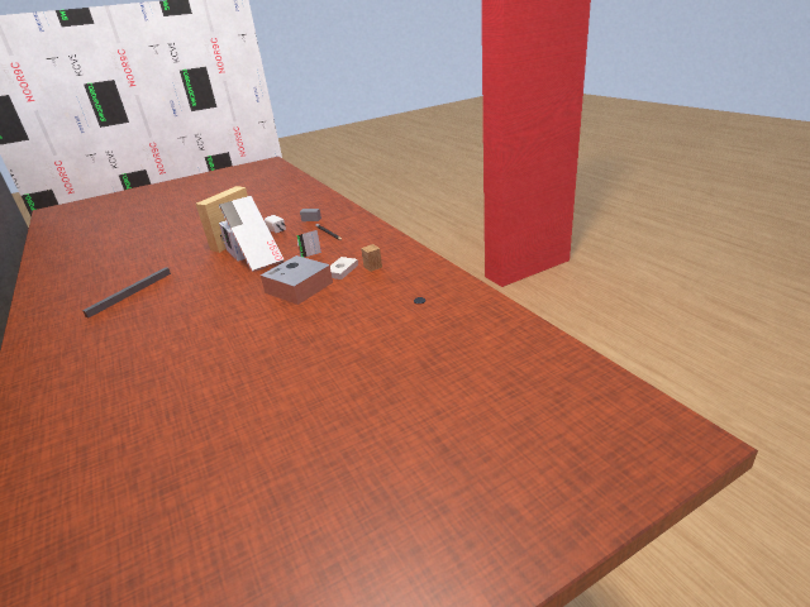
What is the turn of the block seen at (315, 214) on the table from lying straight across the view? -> 11 deg
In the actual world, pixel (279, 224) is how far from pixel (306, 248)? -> 17cm
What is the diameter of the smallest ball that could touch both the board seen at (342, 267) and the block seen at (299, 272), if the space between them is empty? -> 1cm
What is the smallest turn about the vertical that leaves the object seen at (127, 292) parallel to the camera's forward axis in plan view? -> 33 deg
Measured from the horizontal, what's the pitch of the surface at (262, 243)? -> 41 deg
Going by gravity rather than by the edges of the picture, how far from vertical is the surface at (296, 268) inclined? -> 86 deg
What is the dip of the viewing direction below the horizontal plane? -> 31 deg
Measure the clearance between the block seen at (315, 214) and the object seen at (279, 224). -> 5cm
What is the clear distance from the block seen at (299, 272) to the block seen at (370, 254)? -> 7cm
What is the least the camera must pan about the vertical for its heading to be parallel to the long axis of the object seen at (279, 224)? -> 38 deg
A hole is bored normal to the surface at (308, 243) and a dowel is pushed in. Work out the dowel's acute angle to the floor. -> 0 deg
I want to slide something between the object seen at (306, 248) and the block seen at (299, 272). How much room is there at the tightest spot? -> 7cm
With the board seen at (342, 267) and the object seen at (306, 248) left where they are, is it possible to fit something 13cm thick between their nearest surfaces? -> nope
